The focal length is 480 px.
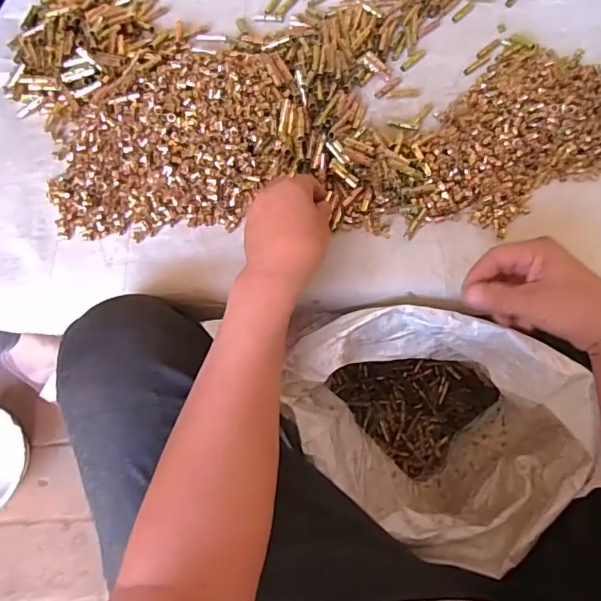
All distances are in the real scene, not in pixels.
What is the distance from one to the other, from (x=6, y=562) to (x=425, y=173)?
895 millimetres

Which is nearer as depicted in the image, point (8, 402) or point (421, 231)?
point (421, 231)

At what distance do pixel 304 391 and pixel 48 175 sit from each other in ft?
1.27

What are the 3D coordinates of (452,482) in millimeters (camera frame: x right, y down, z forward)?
(222, 253, 718)

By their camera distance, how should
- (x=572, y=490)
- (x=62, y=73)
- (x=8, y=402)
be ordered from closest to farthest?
(x=572, y=490) → (x=62, y=73) → (x=8, y=402)

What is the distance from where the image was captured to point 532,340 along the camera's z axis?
472mm

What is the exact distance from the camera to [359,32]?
587 mm

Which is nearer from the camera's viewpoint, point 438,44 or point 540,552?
point 540,552

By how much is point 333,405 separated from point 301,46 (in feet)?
1.43

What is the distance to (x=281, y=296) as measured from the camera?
40.3cm

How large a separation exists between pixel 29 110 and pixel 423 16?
0.52 m

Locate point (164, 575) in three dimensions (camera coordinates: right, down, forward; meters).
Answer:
(-0.081, 0.163, 0.333)

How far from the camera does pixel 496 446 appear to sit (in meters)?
0.69

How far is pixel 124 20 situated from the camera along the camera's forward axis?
62.2 centimetres

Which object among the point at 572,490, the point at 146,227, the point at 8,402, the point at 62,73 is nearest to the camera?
the point at 572,490

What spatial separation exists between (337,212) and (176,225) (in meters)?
0.18

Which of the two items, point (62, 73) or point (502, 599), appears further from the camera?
point (62, 73)

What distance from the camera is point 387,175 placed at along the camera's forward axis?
1.667 ft

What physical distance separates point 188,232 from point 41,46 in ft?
1.08

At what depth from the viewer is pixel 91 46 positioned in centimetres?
58.6

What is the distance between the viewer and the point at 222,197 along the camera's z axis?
53.4 cm

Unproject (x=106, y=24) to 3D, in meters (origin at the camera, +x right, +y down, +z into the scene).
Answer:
(-0.252, -0.363, 0.609)

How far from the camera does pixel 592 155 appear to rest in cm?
50.6
